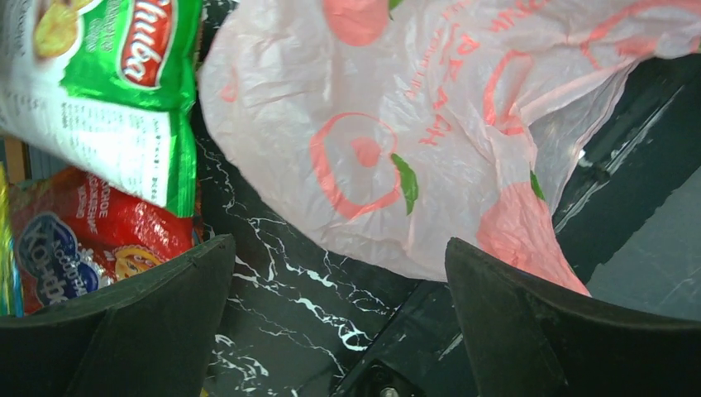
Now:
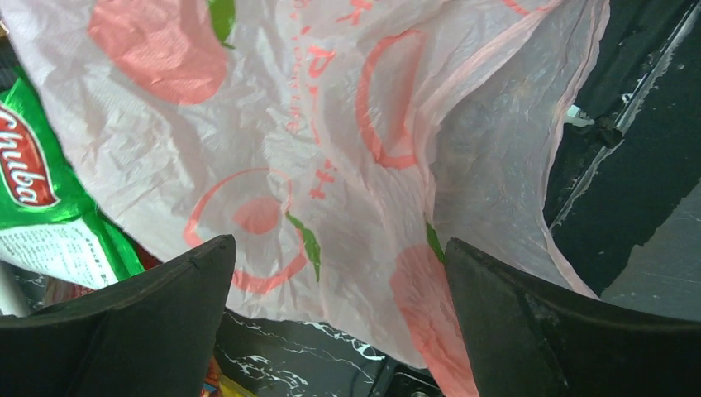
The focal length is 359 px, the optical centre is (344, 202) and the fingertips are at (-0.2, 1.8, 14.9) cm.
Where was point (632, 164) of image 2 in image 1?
[610, 199]
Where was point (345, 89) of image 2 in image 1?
[484, 69]
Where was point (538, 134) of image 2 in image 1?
[561, 158]
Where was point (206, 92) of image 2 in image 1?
[363, 40]
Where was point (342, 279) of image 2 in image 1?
[435, 213]
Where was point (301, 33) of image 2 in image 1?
[452, 26]
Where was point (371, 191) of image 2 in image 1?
[491, 139]
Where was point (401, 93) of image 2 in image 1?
[513, 91]
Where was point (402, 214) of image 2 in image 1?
[513, 159]
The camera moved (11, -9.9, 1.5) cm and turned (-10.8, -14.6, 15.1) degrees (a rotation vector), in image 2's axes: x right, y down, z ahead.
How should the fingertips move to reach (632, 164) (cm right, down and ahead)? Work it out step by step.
Match in image 1: (610, 199)
Lens distortion: small
With the camera's turn undone = (610, 199) rotated by (10.8, 14.6, -15.1) degrees = (782, 12)
Parallax in y = 12 − 164 = -152 px
Pixels from centre = 12 − 202 = -190 px
Depth = (focal length × move down − pixels from centre × move ahead) ÷ parallax = (359 × (-9.9) − (-190) × 1.5) ÷ (-152) = (-3554.1 − (-285)) ÷ (-152) = -3269.1 ÷ (-152) = 21.5 cm
Right of the camera ≈ 17.6 cm
Down from the camera ≈ -2.3 cm
Offset = (right, down, depth) − fingertips = (17.6, -2.3, 21.5) − (-0.2, 1.8, 14.9) = (17.8, -4.1, 6.6) cm
Between the fingers? no
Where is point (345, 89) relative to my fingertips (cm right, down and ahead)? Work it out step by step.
Match in image 1: (484, 69)
Lens distortion: small
With the camera's turn undone = (484, 69) rotated by (10.8, 14.6, -15.1) degrees = (564, -98)
Parallax in x = 564 − 345 = 219 px
Pixels from centre = 564 − 344 = 220 px
Depth = (focal length × move right − pixels from centre × move ahead) ÷ parallax = (359 × 11 − 220 × 1.5) ÷ 219 = (3949 − 330) ÷ 219 = 3619 ÷ 219 = 16.5 cm
Right of the camera = (x − centre x) × depth ÷ focal length = (345 − 344) × 16.5 ÷ 359 = 0.0 cm
Down from the camera = (y − centre y) × depth ÷ focal length = (89 − 202) × 16.5 ÷ 359 = -5.2 cm
Offset = (right, down, depth) − fingertips = (0.0, -5.2, 16.5) − (-0.2, 1.8, 14.9) = (0.2, -7.0, 1.6) cm
Between the fingers? no
